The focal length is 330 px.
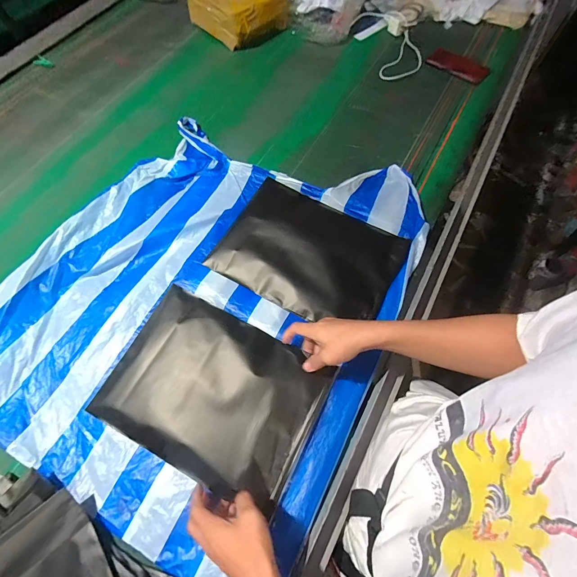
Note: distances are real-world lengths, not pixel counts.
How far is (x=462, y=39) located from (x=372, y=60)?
1.211ft

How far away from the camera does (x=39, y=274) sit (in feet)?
1.981

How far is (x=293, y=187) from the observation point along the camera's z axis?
727mm

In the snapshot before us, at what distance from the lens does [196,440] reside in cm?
51.1

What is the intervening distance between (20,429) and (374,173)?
82.6cm

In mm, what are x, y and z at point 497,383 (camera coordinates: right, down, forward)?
(200, 91, 315)

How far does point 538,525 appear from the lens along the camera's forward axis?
0.217 meters

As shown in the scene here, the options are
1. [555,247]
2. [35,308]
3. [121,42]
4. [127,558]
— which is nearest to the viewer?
[127,558]

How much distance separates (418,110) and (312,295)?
1.953 ft

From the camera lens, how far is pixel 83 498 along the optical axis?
49.2 centimetres

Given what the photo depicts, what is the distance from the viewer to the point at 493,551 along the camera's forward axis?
0.751ft

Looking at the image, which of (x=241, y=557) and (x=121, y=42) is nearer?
(x=241, y=557)

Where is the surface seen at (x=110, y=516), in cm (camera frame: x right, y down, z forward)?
(-26.2, 33.6, 48.3)

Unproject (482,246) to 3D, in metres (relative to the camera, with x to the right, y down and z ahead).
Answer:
(0.991, -0.212, 1.676)

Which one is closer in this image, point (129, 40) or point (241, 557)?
point (241, 557)

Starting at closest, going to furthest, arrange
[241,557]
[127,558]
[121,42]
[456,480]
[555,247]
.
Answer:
1. [456,480]
2. [241,557]
3. [127,558]
4. [121,42]
5. [555,247]

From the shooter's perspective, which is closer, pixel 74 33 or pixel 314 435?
pixel 314 435

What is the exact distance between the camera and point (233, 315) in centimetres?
60.9

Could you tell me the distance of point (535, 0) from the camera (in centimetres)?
104.8

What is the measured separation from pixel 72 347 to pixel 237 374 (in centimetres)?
30.3

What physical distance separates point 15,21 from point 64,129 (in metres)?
0.860

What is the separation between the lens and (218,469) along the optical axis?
0.499 m

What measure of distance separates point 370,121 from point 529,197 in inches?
55.69
